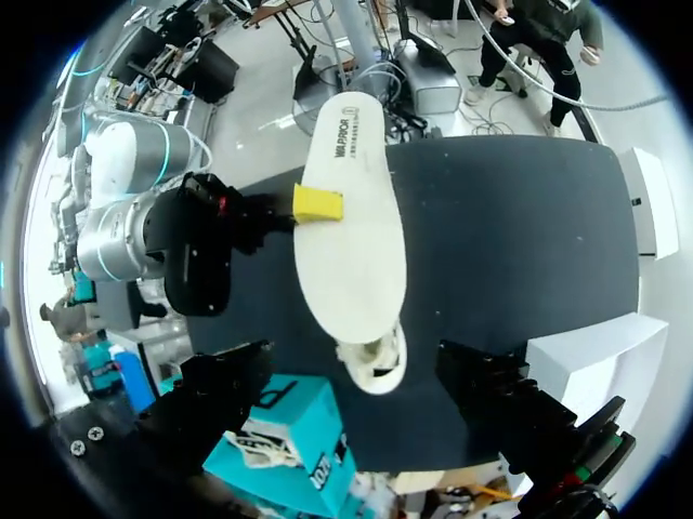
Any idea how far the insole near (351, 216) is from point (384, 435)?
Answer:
43.1 centimetres.
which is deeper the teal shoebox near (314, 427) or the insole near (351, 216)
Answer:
The teal shoebox.
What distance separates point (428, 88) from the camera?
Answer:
72.1 centimetres.
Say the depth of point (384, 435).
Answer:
36.6 centimetres.
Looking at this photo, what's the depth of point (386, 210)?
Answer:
17.2 centimetres.
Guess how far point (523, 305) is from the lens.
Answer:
30.2 centimetres.
